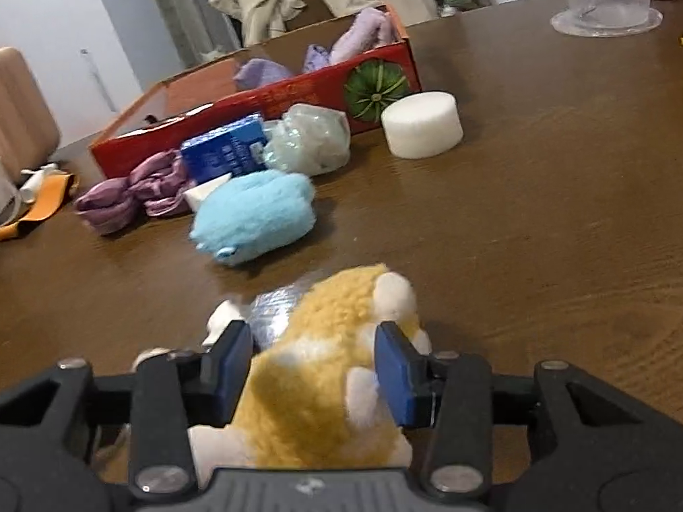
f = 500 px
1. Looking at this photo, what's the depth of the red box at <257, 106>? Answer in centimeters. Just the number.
43.6
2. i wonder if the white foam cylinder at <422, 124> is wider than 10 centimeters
no
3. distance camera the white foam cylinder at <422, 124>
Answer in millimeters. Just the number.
358
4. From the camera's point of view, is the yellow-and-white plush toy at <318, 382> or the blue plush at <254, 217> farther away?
blue plush
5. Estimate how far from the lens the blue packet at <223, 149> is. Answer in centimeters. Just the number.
41.1
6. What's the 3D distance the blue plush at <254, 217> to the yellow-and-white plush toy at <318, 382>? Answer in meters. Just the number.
0.194
